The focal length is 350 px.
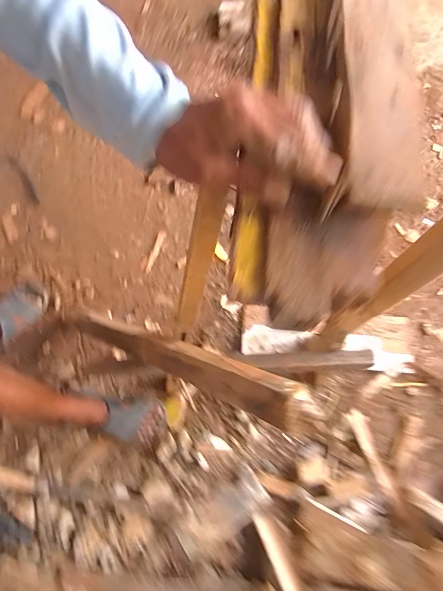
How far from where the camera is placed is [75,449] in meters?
0.938

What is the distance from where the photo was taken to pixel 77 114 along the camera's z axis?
32.2 centimetres

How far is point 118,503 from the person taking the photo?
0.879 metres

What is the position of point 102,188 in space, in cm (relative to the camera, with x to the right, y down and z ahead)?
(-40.0, -35.6, 120.8)

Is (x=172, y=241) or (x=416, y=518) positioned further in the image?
(x=172, y=241)

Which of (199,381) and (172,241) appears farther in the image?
(172,241)

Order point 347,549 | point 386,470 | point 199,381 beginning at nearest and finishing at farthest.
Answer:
point 199,381 < point 347,549 < point 386,470

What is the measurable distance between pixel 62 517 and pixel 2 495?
0.162 meters

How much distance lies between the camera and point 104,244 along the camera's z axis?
1.131 meters

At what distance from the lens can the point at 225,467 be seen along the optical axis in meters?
0.917

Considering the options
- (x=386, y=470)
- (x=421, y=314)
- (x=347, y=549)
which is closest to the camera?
(x=347, y=549)

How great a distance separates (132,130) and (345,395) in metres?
0.930

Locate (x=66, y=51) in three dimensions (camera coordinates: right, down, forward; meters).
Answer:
(-0.115, -0.180, 0.271)

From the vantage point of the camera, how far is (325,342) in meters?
0.731

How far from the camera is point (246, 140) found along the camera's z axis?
0.249 meters

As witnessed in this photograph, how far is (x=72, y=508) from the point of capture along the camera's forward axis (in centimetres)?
87.7

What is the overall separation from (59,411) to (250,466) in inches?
19.57

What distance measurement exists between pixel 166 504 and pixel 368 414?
22.94 inches

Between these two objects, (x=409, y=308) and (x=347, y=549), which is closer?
(x=347, y=549)

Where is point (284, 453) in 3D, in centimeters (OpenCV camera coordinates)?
(17.0, 42.9, 93.9)

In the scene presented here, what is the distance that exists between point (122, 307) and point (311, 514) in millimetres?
758

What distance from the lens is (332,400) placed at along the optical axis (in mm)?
1005

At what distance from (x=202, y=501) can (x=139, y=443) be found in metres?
0.222
